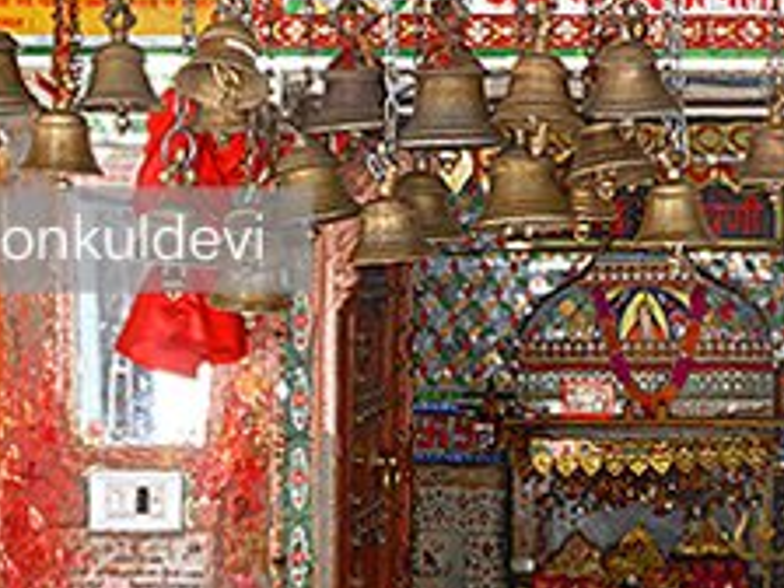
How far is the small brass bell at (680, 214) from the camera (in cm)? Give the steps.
Opposite edges: (636, 235), (713, 235)
Real span: about 18.5 cm
Apparent span = 713 - 636 = 77 px
Focal length: about 2030 px
Depth = focal length * real span / apparent span = 2030 * 18.5 / 77 = 487.7 cm
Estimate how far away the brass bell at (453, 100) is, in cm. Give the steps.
Opposite edges: (447, 52), (447, 149)
Real span: about 21.2 cm
Apparent span = 149 - 52 = 97 px
Depth = focal length * real span / apparent span = 2030 * 21.2 / 97 = 443.7 cm
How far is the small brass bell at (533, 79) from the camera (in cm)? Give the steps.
Opposite edges: (539, 22), (539, 132)
Real span: about 24.3 cm
Apparent span = 132 - 22 = 110 px
Depth = focal length * real span / apparent span = 2030 * 24.3 / 110 = 448.4 cm
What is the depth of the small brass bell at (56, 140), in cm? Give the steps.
Opposite edges: (21, 165), (99, 165)
Real span: about 19.0 cm
Apparent span = 99 - 21 = 78 px
Depth = focal length * real span / apparent span = 2030 * 19.0 / 78 = 494.5 cm
